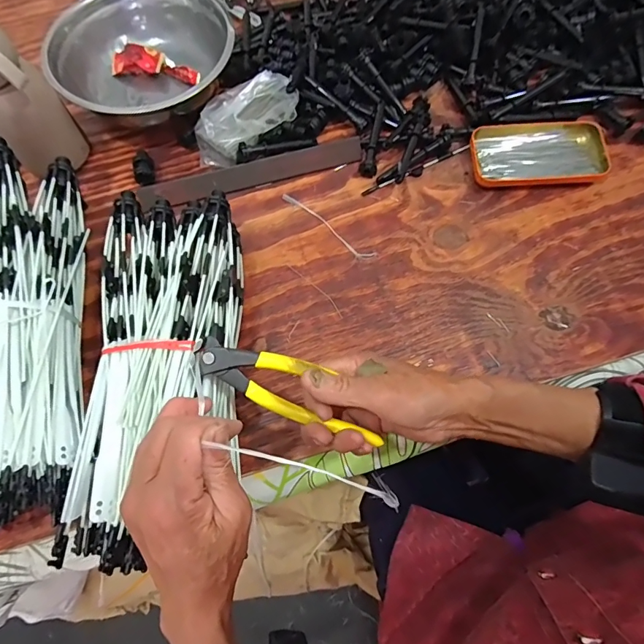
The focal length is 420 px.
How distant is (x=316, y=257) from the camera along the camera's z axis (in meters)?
0.470

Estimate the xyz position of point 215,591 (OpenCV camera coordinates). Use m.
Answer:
(-0.066, 0.168, 0.248)

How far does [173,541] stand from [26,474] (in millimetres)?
141

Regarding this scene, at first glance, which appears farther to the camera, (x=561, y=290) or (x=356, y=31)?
(x=356, y=31)

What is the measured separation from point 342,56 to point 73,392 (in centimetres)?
51.5

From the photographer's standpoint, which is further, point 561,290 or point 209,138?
point 209,138

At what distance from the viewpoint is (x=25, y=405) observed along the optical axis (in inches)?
12.62

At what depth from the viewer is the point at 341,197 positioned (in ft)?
1.656

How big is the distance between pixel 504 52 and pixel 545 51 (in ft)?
0.162

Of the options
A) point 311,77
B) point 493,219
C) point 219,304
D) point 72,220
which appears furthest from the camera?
point 311,77

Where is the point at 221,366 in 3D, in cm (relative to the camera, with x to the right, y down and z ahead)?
(-8.0, 3.6, 32.7)

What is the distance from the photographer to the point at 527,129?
51.1 cm

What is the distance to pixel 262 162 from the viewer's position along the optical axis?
50.9cm

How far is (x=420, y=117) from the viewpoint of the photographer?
1.683 ft

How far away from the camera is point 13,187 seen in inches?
15.02

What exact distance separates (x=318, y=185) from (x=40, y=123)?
0.313 m

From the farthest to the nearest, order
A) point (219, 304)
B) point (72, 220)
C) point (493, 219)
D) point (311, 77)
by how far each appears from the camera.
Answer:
1. point (311, 77)
2. point (493, 219)
3. point (72, 220)
4. point (219, 304)

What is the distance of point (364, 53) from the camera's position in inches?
21.35

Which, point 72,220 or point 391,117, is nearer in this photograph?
point 72,220

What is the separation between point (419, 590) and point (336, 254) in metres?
0.424

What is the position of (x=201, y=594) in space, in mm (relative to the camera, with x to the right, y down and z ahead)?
(-75, 169, 246)

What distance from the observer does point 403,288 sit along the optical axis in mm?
453

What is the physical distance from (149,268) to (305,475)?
0.792ft
